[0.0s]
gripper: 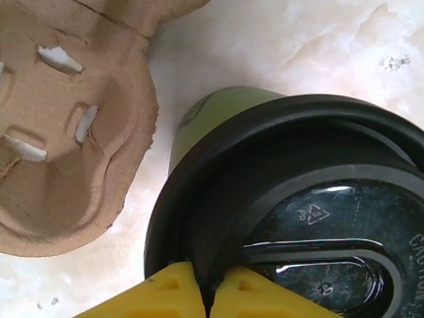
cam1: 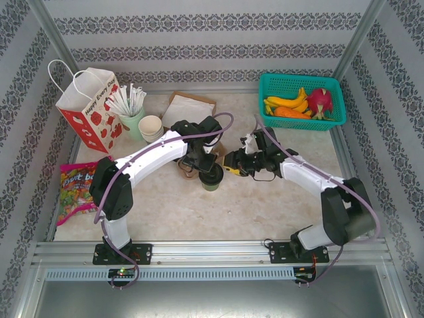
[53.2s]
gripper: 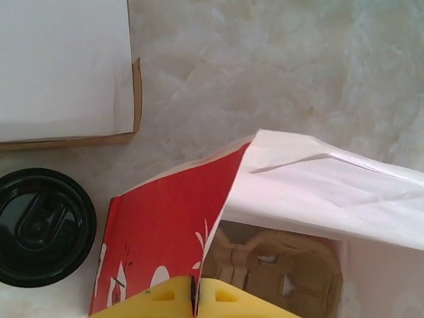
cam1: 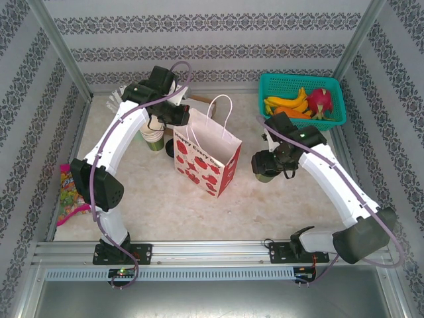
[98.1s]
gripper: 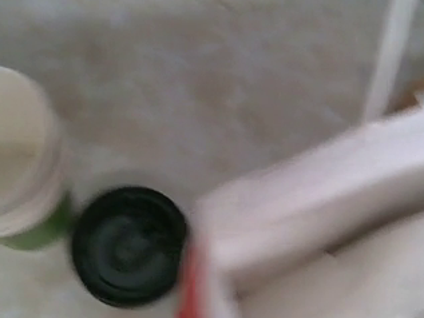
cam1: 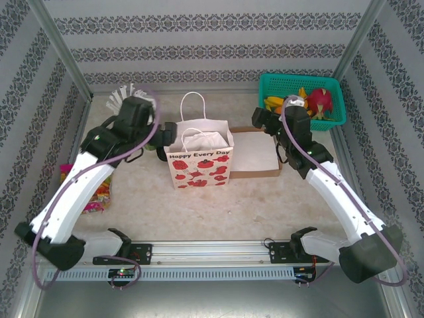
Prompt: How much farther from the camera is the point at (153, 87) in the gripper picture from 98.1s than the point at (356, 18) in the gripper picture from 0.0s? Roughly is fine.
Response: 11 in.

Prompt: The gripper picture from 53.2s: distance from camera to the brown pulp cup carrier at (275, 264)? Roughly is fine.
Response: About 12 in.

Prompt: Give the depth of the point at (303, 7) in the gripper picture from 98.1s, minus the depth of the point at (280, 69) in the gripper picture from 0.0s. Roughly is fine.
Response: 13 in.

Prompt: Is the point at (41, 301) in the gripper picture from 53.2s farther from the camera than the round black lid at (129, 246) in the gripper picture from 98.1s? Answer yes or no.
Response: No.

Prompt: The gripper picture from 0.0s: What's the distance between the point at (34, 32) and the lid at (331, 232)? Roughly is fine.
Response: About 6 in.

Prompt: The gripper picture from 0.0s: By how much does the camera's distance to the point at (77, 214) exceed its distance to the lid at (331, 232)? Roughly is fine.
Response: About 3 in.

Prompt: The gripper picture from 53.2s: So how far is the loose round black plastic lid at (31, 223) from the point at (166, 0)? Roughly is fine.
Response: About 9 in.

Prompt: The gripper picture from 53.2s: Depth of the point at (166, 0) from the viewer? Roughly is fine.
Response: About 14 in.

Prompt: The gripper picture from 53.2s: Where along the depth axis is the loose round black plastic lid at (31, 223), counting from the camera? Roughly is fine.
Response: About 11 in.

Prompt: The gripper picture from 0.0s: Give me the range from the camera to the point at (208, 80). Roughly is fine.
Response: About 8 in.

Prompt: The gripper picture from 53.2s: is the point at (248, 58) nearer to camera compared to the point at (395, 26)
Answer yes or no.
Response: Yes.

